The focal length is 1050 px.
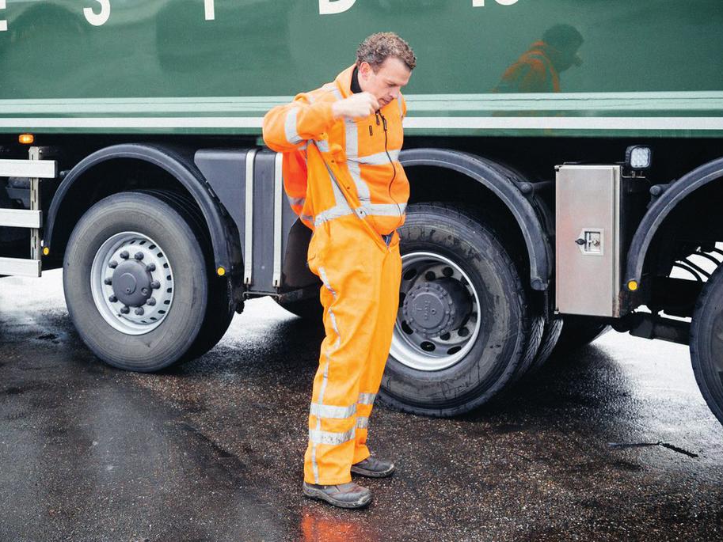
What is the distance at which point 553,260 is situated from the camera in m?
4.85

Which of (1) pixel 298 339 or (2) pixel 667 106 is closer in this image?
(2) pixel 667 106

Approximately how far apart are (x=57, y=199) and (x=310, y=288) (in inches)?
63.2

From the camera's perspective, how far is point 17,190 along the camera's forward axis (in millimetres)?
6578

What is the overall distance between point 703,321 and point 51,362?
12.5ft

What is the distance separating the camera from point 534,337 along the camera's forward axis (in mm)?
5034

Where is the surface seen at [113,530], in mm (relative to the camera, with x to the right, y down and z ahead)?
(-892, 935, 3812)

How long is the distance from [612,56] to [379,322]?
156cm

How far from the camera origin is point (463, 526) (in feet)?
12.6

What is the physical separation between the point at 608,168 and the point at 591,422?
1.33 m

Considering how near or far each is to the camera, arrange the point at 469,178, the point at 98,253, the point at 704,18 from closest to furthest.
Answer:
the point at 704,18 → the point at 469,178 → the point at 98,253

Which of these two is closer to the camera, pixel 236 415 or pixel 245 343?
pixel 236 415

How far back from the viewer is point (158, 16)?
5624 millimetres

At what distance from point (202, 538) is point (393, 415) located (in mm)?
1689

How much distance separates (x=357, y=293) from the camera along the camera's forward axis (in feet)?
13.2

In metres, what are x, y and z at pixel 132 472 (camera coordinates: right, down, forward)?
(-0.96, 0.84, 4.42)

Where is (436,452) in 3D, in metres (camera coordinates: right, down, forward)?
(0.34, 0.81, 4.69)

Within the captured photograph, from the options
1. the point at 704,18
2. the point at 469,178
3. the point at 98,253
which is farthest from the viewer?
the point at 98,253

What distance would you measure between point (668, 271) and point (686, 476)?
40.9 inches

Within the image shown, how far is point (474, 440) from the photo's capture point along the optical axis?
4867 millimetres

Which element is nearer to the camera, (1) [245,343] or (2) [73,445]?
(2) [73,445]

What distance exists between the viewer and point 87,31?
5830mm

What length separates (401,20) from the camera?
4.95m
